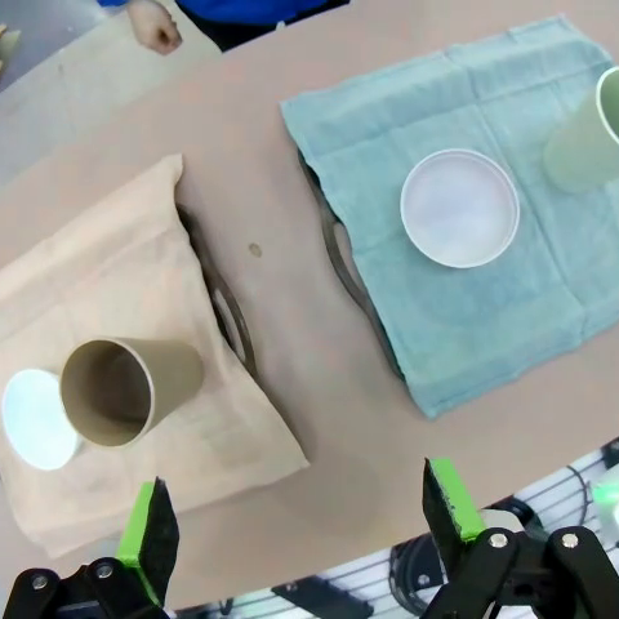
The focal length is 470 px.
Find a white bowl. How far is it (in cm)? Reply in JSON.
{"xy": [459, 200], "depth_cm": 45.1}
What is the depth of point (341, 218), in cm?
45.9
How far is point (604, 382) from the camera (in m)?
0.468
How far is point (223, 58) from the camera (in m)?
0.483
